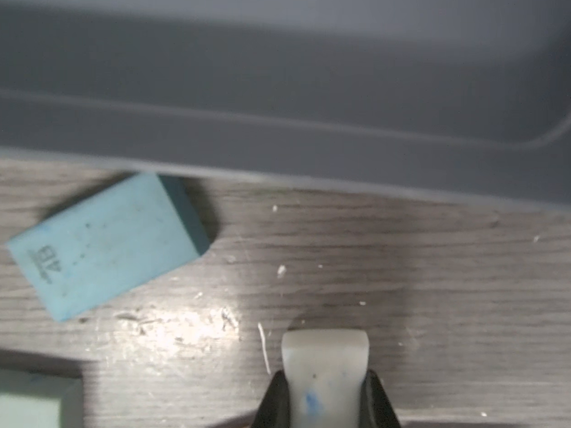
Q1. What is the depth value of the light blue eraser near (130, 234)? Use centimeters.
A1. 7.8 cm.

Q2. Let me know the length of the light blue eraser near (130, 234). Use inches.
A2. 1.7 in.

